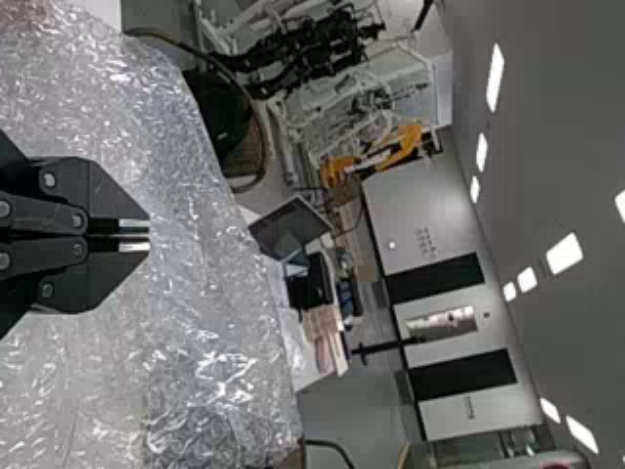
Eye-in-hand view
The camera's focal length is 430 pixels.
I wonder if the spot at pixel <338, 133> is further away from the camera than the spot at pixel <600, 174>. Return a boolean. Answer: True
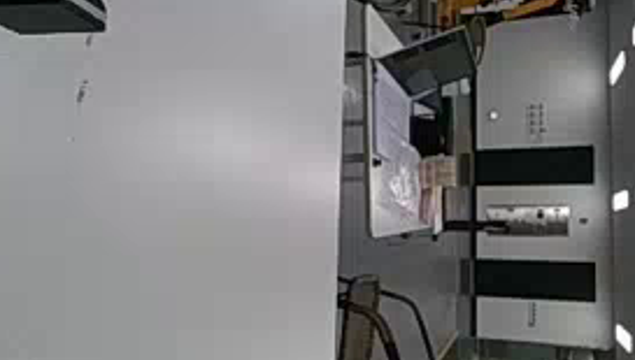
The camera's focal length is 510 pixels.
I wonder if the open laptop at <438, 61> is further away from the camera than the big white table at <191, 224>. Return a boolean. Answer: True
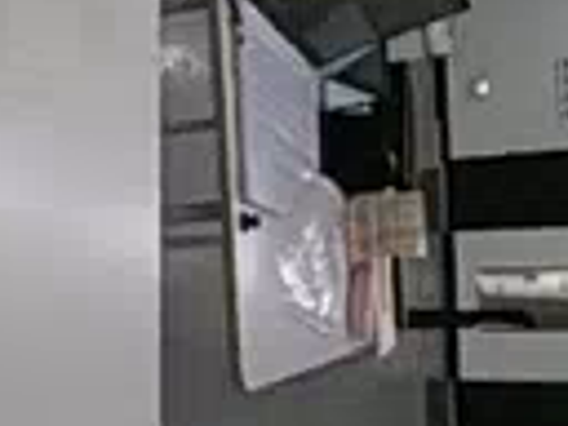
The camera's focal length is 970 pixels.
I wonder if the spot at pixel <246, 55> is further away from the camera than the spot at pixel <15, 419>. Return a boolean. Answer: True
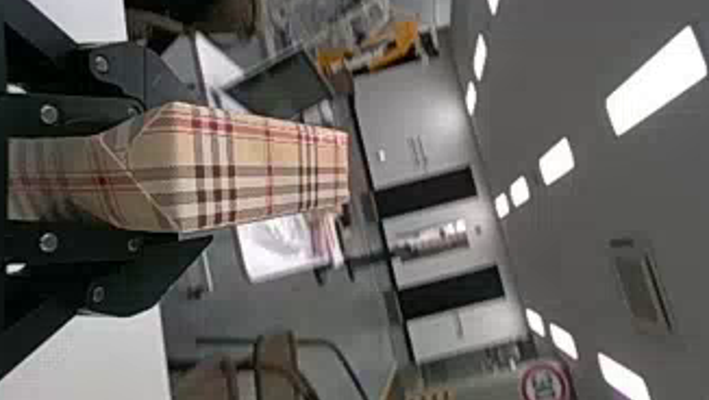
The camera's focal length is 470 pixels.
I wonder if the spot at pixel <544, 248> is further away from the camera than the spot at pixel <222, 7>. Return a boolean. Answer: True
